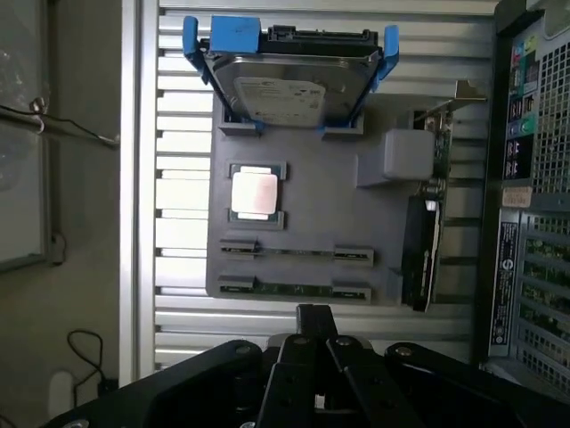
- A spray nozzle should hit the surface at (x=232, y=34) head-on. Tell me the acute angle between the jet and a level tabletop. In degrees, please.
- 86°.
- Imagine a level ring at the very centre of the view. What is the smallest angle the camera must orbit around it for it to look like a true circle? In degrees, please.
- 3°.
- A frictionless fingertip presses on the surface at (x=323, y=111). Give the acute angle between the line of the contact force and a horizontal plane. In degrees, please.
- 2°.
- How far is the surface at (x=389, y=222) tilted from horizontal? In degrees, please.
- 2°.
